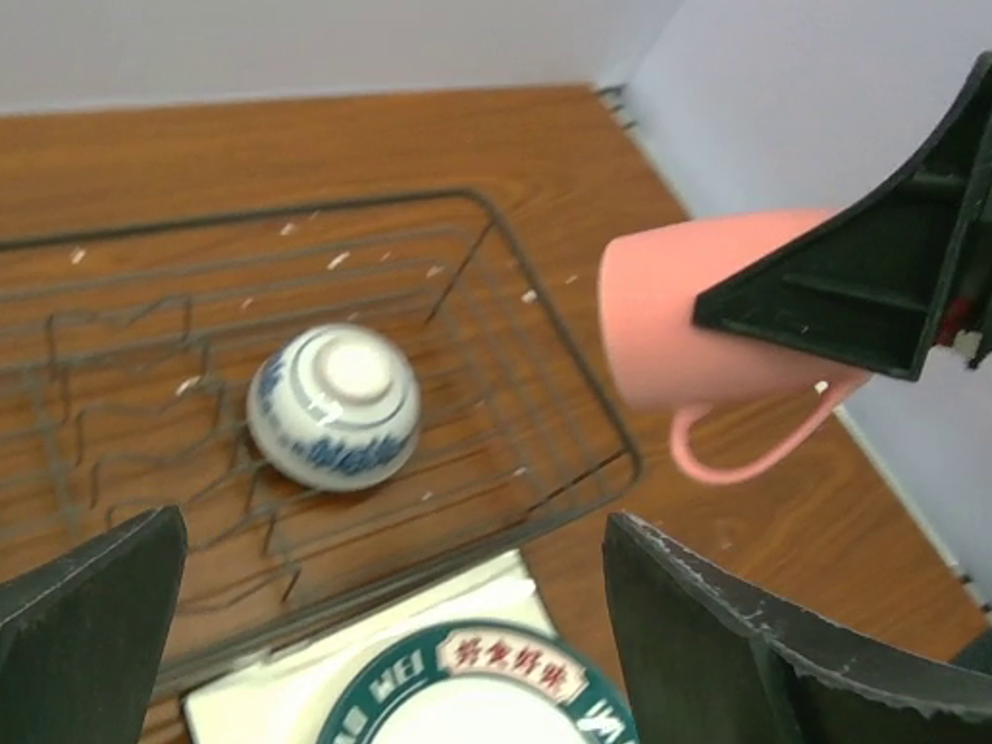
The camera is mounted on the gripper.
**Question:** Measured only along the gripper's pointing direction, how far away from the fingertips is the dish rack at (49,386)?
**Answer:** 256 millimetres

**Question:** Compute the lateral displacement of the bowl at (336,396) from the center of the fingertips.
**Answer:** left by 50 millimetres

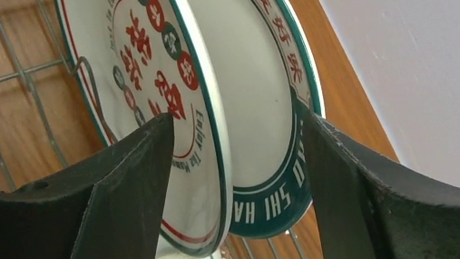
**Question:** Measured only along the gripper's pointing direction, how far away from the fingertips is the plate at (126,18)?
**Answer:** 55 millimetres

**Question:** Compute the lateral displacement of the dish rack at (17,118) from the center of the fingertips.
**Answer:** left by 165 millimetres

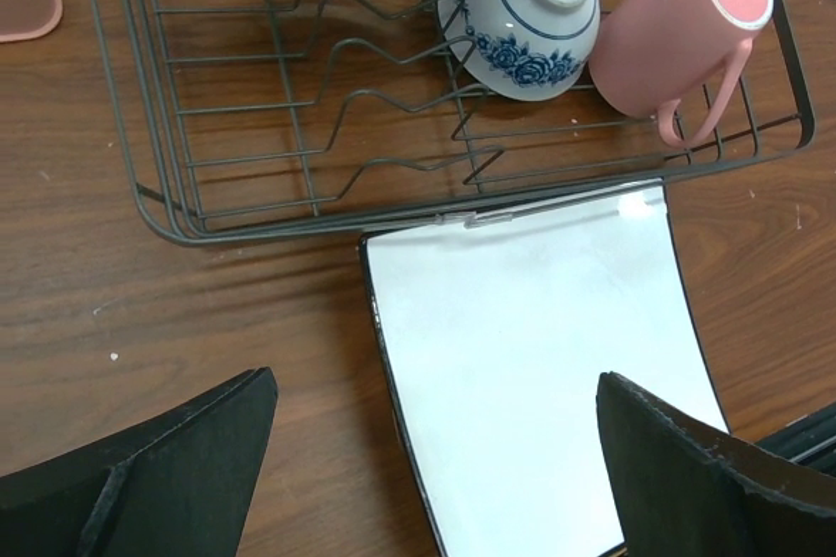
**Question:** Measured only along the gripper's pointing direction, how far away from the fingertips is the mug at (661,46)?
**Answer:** 276 millimetres

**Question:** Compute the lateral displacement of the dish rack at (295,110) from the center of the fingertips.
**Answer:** left by 97 millimetres

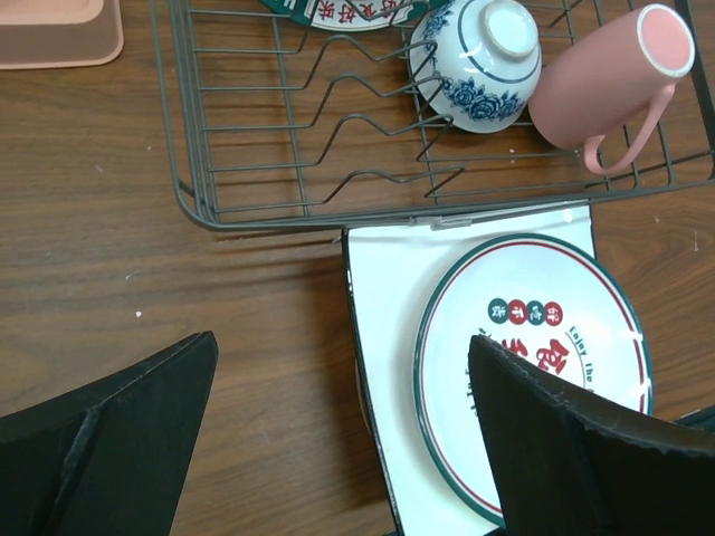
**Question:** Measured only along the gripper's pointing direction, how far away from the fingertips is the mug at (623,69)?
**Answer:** 241 millimetres

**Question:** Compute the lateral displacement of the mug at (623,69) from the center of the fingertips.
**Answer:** right by 201 millimetres

